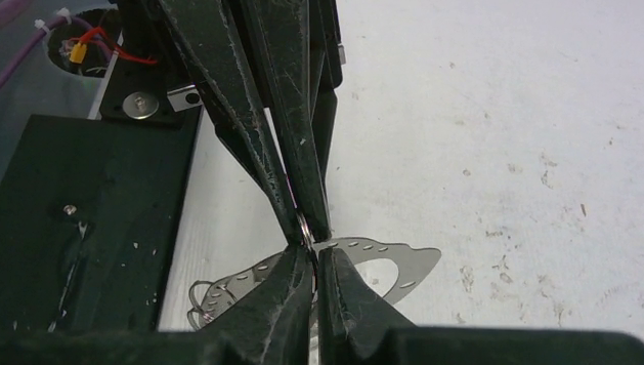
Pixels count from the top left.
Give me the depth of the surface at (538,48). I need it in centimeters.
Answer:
51.2 cm
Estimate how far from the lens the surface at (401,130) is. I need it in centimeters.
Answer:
42.0 cm
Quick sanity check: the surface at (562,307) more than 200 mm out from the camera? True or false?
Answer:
true
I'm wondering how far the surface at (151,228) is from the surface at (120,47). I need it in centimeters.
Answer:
18.4 cm
